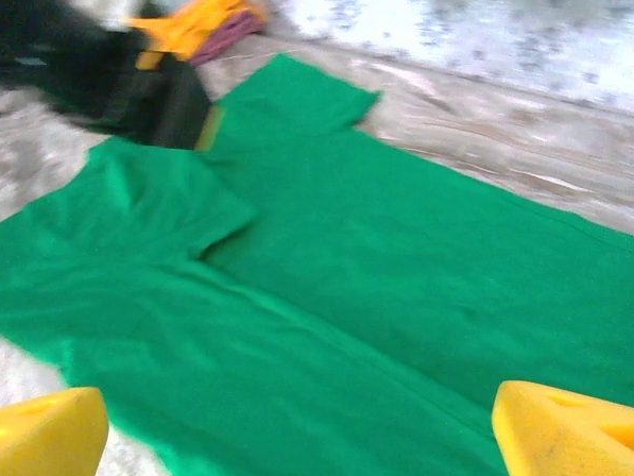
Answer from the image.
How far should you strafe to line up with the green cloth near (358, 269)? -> Right: 2 in.
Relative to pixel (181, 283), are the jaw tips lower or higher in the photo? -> Lower.
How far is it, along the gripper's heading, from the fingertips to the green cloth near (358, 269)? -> 8 in.
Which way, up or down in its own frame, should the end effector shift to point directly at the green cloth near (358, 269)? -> Down.
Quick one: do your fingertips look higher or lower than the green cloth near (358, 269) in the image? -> Lower.
